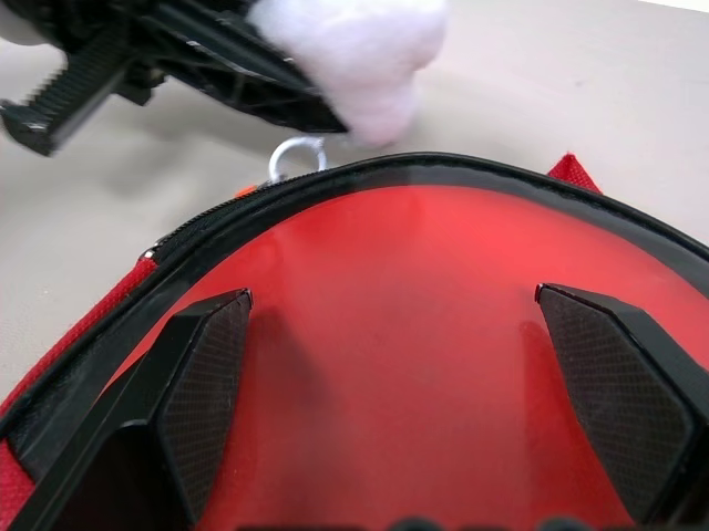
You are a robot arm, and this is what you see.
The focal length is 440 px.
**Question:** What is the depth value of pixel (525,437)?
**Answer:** The camera is 3.5 in from pixel (525,437).

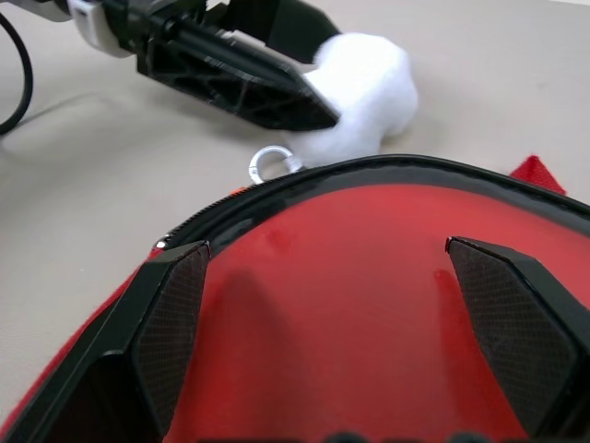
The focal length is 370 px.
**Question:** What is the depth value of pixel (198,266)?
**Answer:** The camera is 3.7 in from pixel (198,266).

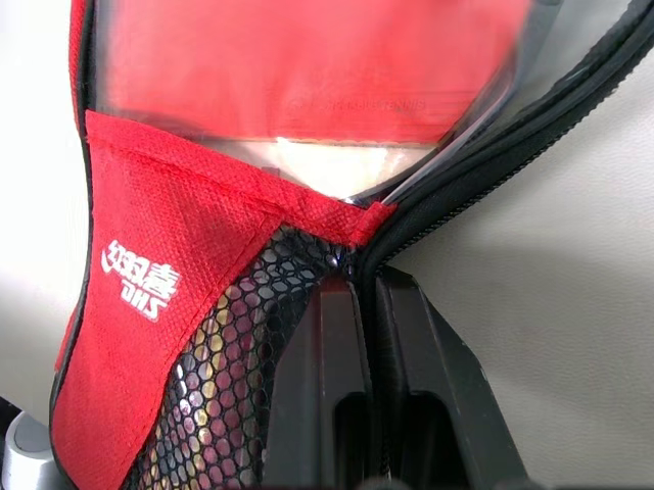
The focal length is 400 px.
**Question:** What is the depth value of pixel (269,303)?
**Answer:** The camera is 3.9 in from pixel (269,303).

